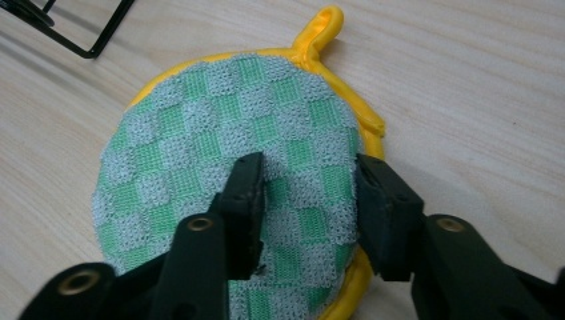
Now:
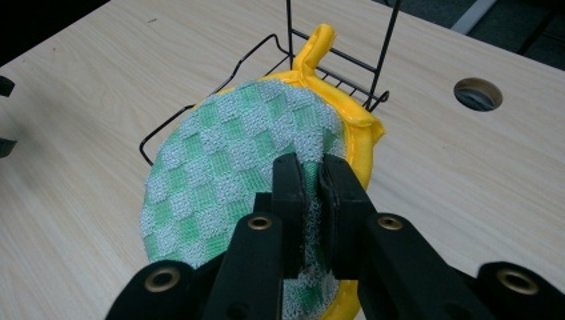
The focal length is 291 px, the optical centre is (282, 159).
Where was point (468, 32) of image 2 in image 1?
out of view
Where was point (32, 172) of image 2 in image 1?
out of view
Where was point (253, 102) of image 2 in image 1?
moved
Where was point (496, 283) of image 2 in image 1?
on the gripper
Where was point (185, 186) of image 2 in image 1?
moved
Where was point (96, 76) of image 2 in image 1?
out of view
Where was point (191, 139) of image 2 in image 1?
moved
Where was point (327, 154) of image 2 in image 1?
moved
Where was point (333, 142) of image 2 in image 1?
moved
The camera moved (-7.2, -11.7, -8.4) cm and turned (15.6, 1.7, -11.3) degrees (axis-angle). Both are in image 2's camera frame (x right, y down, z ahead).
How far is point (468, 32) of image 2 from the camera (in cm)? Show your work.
Match in image 1: out of view, so can't triangulate
Estimated depth ≈ 124.8 cm
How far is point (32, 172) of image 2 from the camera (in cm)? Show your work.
Match in image 1: out of view, so can't triangulate
Estimated depth ≈ 32.9 cm
